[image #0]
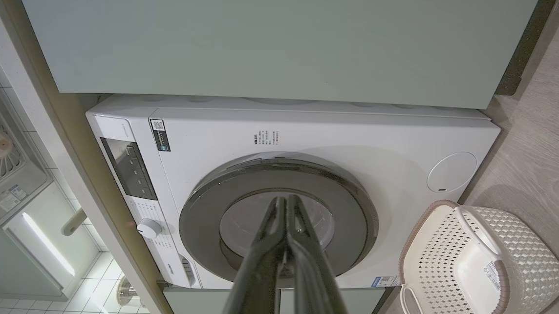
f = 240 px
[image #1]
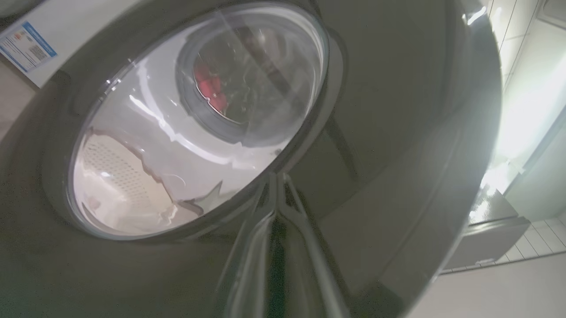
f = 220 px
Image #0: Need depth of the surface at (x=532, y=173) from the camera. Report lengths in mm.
427
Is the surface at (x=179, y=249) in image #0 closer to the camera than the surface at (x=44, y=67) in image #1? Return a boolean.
false
